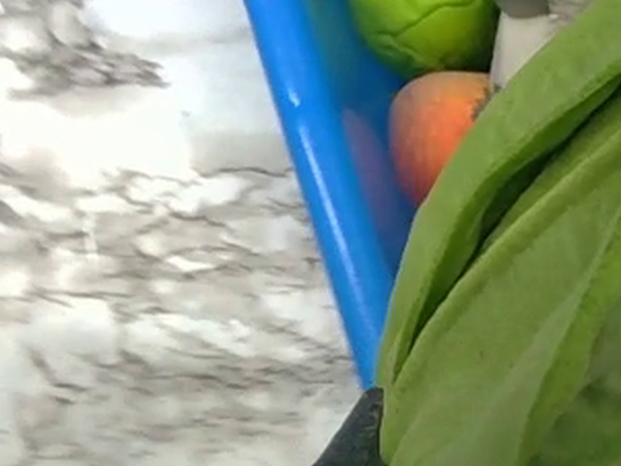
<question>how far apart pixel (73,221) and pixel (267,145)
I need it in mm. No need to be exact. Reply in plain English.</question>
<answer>Just about 94 mm.</answer>
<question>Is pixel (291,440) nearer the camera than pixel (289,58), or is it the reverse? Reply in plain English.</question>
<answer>That's pixel (289,58).</answer>
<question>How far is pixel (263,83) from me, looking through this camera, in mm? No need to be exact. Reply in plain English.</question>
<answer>Maybe 416 mm.</answer>
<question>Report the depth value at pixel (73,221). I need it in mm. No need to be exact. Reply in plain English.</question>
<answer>About 425 mm.</answer>
